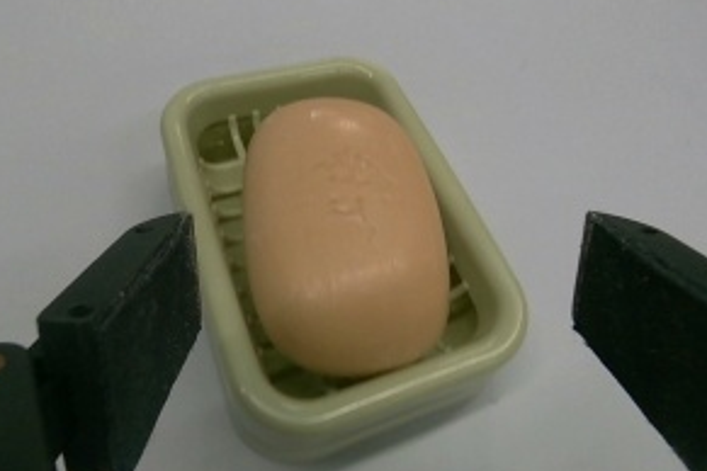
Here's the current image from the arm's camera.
Input: From the camera's view, to reach the soap, which way must the green dish at <232, 120> travel horizontally?
Output: right
Input: Check this for me: is the soap wider than 3.8 centimetres? Return a boolean.
Output: True
